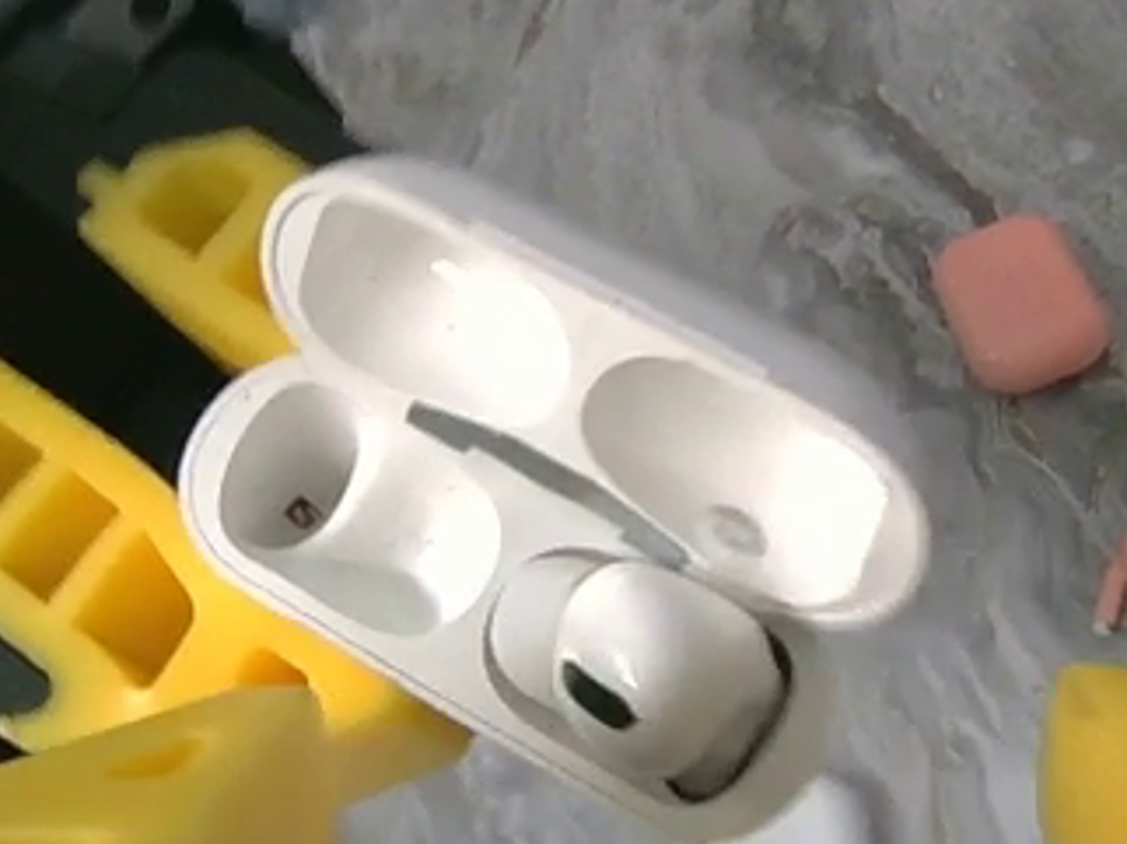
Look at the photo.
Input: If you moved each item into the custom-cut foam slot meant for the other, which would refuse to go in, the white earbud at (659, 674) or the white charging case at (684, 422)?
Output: The white charging case.
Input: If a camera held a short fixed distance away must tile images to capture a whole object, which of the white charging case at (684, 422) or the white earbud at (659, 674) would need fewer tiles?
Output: The white earbud.
